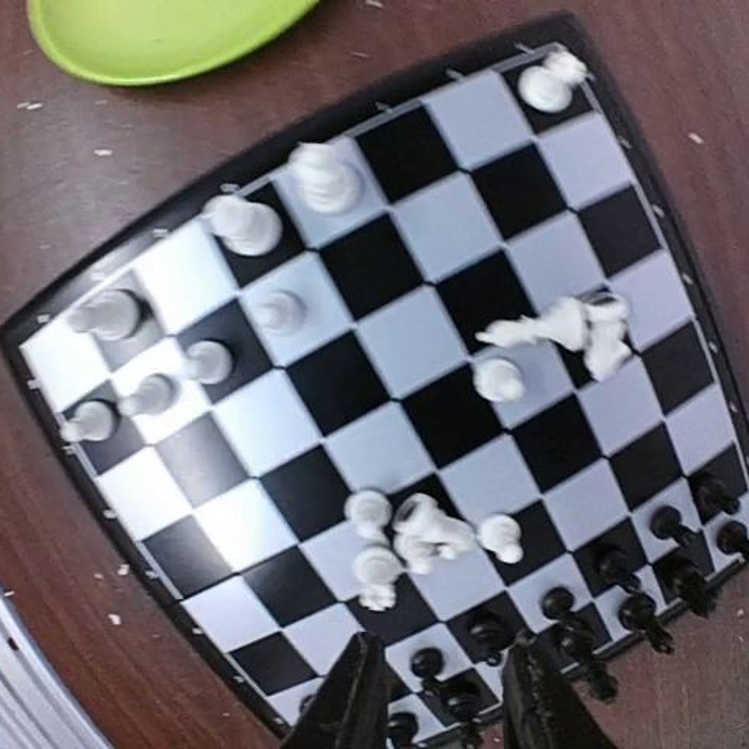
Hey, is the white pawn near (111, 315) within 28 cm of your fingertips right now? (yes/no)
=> yes
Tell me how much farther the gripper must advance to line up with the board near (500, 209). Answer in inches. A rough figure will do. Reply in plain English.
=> Measured along the approach axis, the fingertips are short of the board near (500, 209) by 5 in.
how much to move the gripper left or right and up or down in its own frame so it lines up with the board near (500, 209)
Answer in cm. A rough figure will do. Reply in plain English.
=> The alignment correction needed for the board near (500, 209) in the gripper's frame is 2 cm right and 7 cm up.
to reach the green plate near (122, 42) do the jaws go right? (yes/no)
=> no
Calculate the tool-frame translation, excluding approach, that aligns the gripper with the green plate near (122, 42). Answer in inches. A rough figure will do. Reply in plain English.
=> To center the green plate near (122, 42) on the tool axis, the gripper moves 5 in left and 6 in up.
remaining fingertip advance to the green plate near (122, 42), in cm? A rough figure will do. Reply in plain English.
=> Along the gripper's pointing direction, the green plate near (122, 42) lies ahead of the fingertips by 15 cm.
